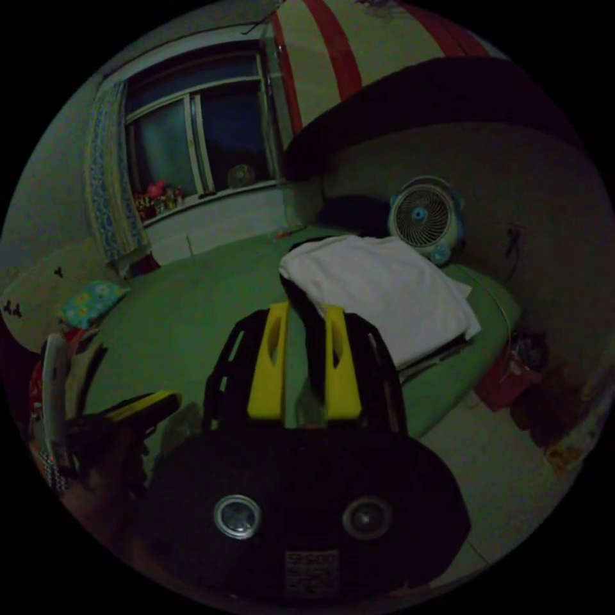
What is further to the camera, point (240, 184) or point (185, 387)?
point (240, 184)

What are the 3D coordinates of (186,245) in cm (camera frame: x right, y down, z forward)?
(-115.4, -64.6, 136.4)

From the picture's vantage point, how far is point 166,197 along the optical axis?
1.177 m

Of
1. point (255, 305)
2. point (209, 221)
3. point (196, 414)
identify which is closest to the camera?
point (196, 414)

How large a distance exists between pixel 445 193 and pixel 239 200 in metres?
1.627

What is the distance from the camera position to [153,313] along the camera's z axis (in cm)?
58.3

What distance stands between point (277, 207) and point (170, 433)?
181.8 centimetres

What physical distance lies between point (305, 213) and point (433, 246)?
1.442m

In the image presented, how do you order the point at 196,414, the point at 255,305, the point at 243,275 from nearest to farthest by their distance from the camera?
the point at 196,414, the point at 255,305, the point at 243,275

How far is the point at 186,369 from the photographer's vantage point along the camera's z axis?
33.9 centimetres

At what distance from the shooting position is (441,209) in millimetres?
434

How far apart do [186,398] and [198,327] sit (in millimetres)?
239

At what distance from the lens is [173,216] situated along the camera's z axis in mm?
1215

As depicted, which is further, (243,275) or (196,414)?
(243,275)

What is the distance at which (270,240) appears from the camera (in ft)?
4.101

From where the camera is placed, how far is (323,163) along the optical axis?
4.403ft

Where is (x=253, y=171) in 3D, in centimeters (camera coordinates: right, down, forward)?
(-57.2, -141.2, 139.3)

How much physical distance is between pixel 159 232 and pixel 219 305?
4.854 ft

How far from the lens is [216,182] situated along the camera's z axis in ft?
4.463

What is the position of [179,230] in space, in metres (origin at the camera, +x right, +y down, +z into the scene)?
(-1.215, -0.776, 1.287)

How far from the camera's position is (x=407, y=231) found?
548mm

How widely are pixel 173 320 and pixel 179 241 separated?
130.4 centimetres

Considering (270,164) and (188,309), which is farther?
(270,164)
